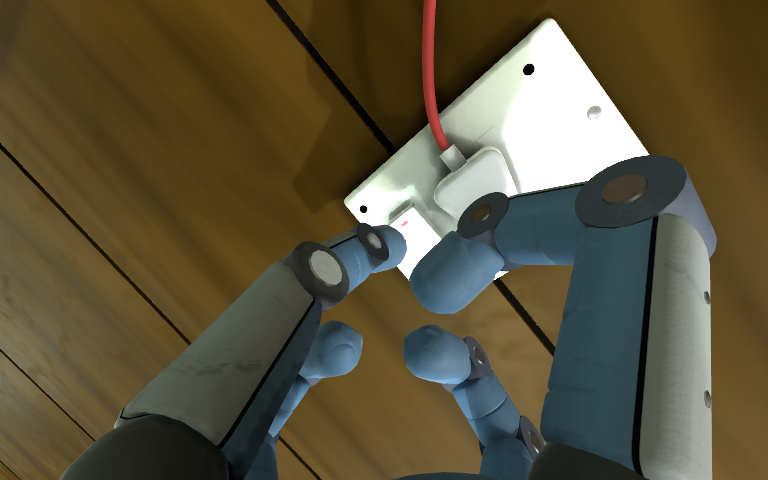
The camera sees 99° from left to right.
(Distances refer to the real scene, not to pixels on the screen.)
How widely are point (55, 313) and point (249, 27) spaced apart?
32.8 cm

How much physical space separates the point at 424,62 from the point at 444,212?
71 mm

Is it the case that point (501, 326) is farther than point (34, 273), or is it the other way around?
point (34, 273)

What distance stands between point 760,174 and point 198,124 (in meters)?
0.286

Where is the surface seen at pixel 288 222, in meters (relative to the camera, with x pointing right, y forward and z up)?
(-0.061, 0.210, 0.011)

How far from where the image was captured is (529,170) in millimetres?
156

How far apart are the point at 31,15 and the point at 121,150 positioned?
93mm

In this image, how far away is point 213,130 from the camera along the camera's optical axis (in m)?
0.202

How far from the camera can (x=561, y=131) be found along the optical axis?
0.482 feet

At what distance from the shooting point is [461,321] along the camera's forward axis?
202 millimetres

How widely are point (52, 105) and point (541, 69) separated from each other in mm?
309

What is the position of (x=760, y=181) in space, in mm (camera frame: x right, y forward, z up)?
(162, 142, 25)

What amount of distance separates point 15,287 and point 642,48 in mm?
505

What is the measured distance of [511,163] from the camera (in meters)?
0.156

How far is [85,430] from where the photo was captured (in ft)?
1.220

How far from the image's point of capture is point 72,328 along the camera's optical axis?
1.021 feet

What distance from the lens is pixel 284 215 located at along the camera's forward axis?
0.687 feet

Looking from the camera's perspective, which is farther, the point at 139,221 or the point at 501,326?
the point at 139,221

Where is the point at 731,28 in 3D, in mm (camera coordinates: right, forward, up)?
(135, 128, 82)

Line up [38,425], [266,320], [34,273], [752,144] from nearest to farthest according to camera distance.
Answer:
[266,320] → [752,144] → [34,273] → [38,425]

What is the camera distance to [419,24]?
0.155 meters

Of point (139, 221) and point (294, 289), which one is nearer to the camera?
point (294, 289)

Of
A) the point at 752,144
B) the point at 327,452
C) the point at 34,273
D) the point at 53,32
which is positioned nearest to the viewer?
the point at 752,144
